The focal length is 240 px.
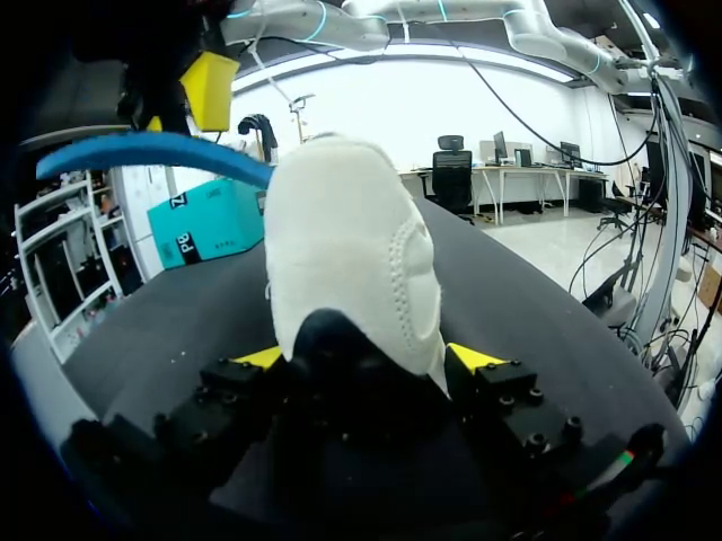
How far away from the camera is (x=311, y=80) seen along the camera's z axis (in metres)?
2.560

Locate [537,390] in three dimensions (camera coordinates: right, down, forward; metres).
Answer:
(0.057, 0.042, 0.056)

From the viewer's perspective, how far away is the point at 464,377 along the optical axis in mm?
81

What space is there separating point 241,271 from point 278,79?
12.098 ft

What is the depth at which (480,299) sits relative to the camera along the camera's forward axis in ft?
0.586

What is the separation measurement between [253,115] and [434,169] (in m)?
2.171

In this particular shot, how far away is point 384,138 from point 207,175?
9.990ft

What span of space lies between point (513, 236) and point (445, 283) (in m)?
2.649

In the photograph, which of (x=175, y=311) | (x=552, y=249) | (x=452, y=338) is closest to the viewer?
(x=452, y=338)

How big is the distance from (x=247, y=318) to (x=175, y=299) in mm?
185

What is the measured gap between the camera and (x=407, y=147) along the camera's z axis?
2.974 meters

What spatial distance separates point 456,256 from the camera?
0.864 ft

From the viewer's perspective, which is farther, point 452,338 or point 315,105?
point 315,105

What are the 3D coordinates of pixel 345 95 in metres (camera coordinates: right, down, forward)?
(-0.281, -2.356, 2.667)

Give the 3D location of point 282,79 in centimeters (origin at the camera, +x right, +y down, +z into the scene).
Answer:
(-122.3, -272.8, 252.7)

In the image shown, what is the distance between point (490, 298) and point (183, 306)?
14.01 inches

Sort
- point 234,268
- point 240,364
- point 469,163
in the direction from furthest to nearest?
point 469,163
point 234,268
point 240,364

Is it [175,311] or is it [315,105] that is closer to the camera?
[175,311]

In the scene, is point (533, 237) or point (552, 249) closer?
point (552, 249)

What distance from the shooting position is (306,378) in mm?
74

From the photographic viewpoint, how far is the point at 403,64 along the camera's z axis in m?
2.461

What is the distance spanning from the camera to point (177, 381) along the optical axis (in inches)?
4.90

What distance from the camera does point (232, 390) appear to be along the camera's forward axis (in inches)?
2.36
